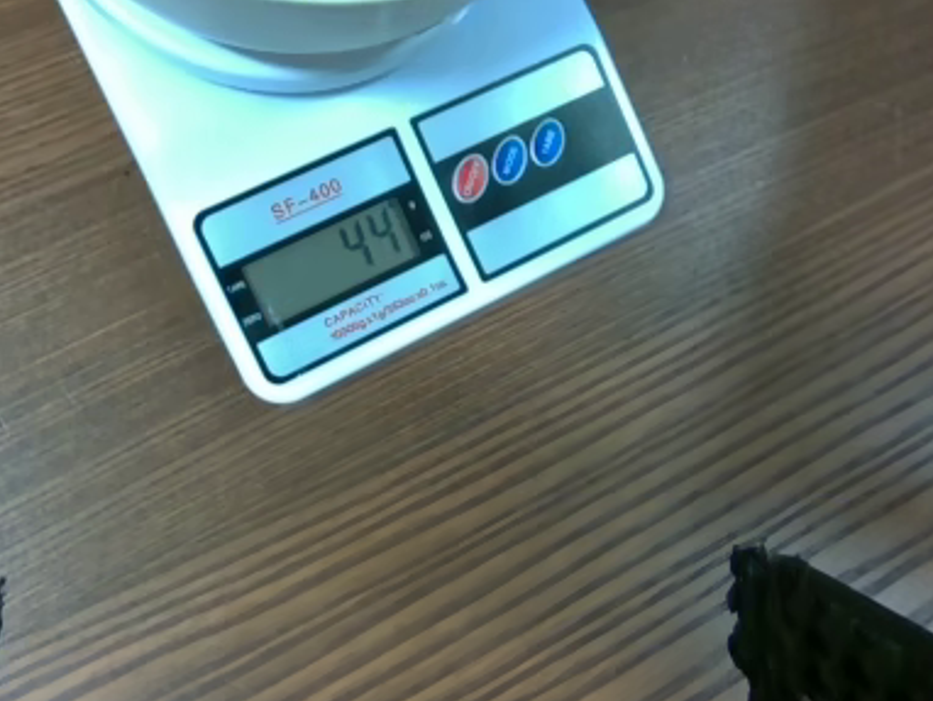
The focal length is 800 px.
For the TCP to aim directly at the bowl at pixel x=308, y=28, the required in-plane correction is 0.016 m to the left and 0.051 m up.
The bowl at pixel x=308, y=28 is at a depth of 0.174 m.
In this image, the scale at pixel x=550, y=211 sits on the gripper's right.
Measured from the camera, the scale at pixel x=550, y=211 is 0.255 m away.
